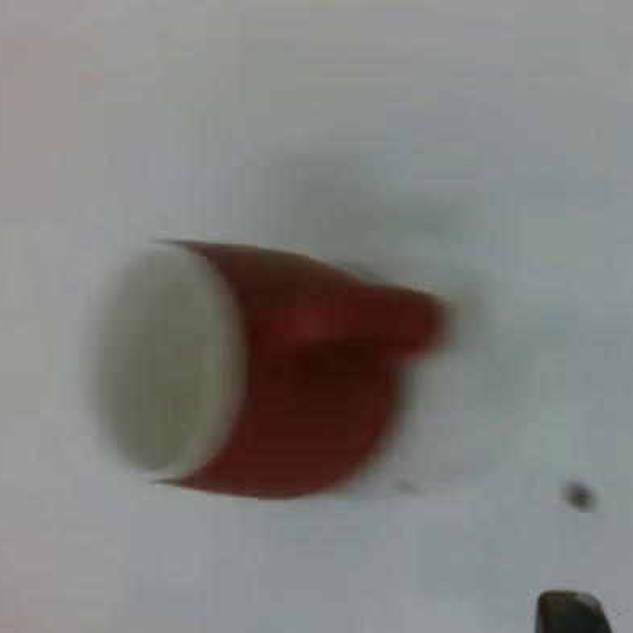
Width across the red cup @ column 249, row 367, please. 11.1 centimetres.
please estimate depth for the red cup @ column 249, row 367 31.0 centimetres.
